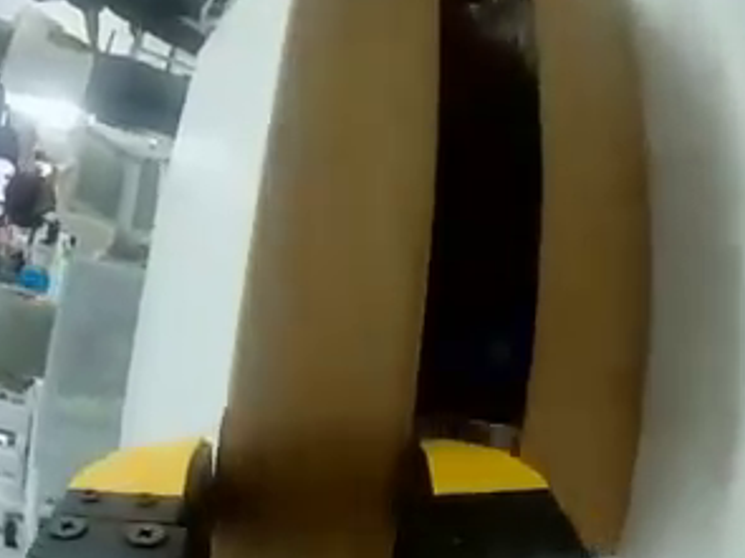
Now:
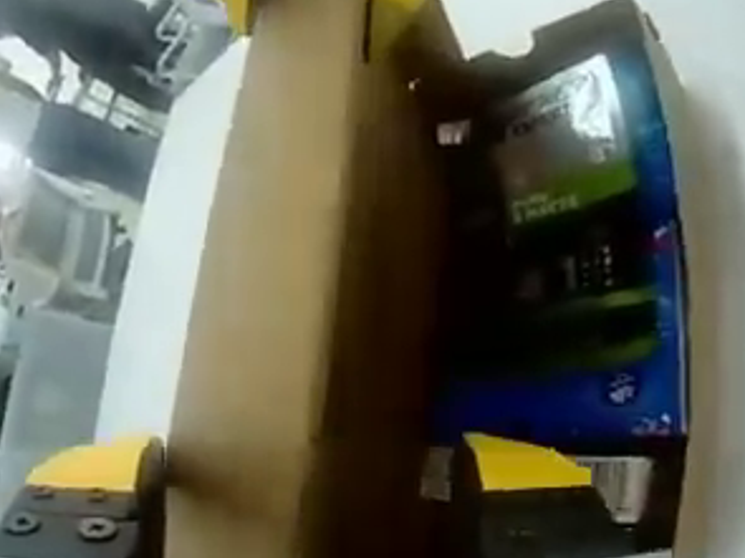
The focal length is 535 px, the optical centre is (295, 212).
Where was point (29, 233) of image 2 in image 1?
[84, 187]
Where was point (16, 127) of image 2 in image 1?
[69, 84]
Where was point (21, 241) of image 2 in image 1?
[76, 195]
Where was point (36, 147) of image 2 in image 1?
[91, 101]
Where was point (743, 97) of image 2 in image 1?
[689, 2]
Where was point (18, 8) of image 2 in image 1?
out of view
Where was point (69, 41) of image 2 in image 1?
out of view
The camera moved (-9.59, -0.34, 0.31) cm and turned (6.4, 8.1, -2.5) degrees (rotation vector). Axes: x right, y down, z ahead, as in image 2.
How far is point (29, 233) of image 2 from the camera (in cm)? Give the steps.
Same point in image 1: (84, 187)
Lens distortion: too large to triangulate
Depth by eye ≈ 198.5 cm
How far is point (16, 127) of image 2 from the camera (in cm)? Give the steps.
Same point in image 1: (69, 84)
Lens distortion: too large to triangulate
Depth by eye ≈ 217.9 cm
